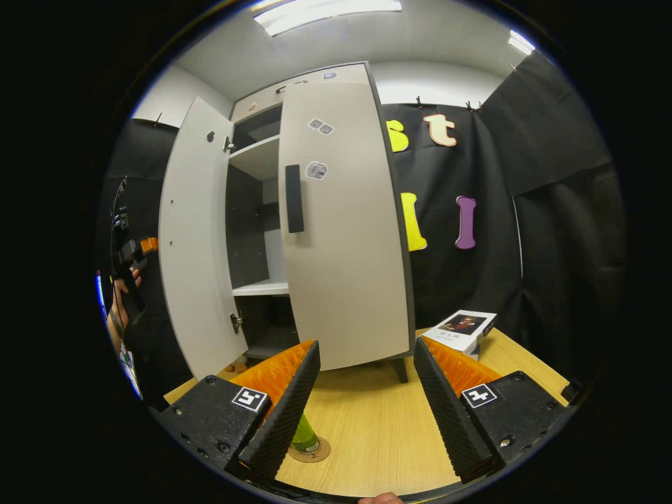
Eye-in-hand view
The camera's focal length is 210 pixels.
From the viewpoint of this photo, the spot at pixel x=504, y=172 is 724 millimeters away.
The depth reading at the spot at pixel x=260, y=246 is 779 millimeters.
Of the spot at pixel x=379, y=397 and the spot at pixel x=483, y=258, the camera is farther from the spot at pixel x=483, y=258.
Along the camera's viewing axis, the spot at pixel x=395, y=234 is 372 millimeters out.
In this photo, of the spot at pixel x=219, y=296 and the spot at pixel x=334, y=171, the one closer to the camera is the spot at pixel x=334, y=171.
